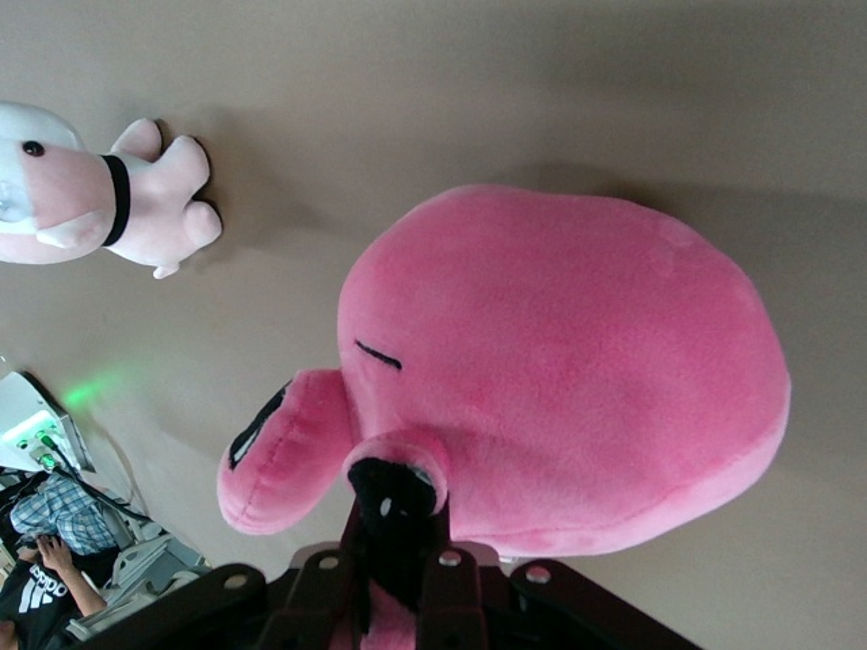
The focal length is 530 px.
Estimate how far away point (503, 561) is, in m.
0.17
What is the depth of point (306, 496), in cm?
15.6
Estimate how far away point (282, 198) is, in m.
0.42
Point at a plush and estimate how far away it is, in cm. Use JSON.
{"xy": [566, 366], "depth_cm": 16.0}
